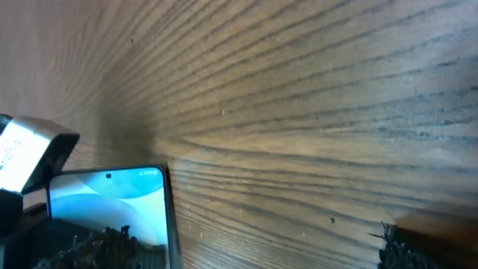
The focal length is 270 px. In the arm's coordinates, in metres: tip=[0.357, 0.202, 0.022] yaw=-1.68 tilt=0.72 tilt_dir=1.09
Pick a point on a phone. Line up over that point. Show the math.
Phone: at (115, 198)
Where the gripper would land: (306, 213)
Gap right in the picture ≈ -0.131 m
Gap up in the picture ≈ -0.017 m (as if seen from straight overhead; perspective puts the point's pixel above the landing spot)
Picture right, in the arm's axes = (cos(yaw), sin(yaw)) = (cos(-1.68), sin(-1.68)) = (-0.109, -0.994)
Picture up, in the arm's axes = (-sin(yaw), cos(yaw)) = (0.994, -0.109)
Move = gap right × picture right + gap up × picture up = -0.131 × (-0.109, -0.994) + (-0.017) × (0.994, -0.109) = (-0.003, 0.132) m
Target = tip + move = (0.357, 0.202) + (-0.003, 0.132) = (0.354, 0.334) m
Length of the move = √((-0.003)² + 0.132²) = 0.132 m
Lined up to begin with (within 0.02 m)? 0.132 ≥ 0.02, so no
